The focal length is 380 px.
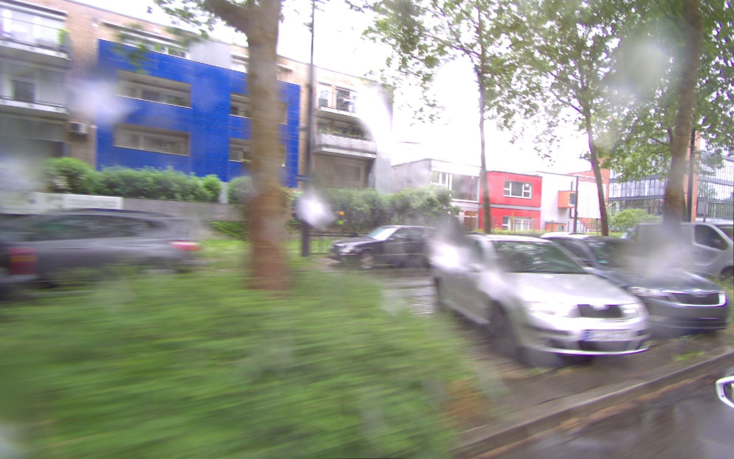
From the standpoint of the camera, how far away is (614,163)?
32.9m

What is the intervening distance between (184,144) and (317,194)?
840 cm

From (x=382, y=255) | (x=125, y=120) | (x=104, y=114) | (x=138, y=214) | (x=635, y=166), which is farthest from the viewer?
(x=635, y=166)

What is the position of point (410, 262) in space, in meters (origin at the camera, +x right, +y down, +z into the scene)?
(1.33, 0.95, 12.37)

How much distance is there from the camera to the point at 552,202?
1671 inches

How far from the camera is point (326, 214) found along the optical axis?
24.0 meters

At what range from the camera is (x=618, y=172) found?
31505mm

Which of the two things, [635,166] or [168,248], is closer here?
[168,248]

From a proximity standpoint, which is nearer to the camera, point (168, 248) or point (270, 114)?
point (270, 114)

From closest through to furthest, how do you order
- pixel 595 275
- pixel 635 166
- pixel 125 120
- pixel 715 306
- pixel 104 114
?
pixel 595 275 < pixel 715 306 < pixel 104 114 < pixel 125 120 < pixel 635 166

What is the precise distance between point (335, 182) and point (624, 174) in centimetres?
2440

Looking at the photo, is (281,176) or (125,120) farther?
(125,120)

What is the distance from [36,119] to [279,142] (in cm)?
2381

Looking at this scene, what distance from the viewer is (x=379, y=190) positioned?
26348 mm

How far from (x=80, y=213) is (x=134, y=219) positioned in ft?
2.49

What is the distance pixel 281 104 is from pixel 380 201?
71.5ft

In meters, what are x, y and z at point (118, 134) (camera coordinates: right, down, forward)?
(-13.97, -5.21, 20.89)

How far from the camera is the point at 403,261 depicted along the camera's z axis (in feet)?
40.6

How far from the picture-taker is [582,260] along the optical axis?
4304 millimetres

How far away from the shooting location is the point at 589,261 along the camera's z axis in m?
4.22

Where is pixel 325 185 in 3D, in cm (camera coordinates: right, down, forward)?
(-278, -280, 2343)

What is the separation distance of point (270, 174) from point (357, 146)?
25.0 metres

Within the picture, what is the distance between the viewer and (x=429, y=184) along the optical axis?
3129cm
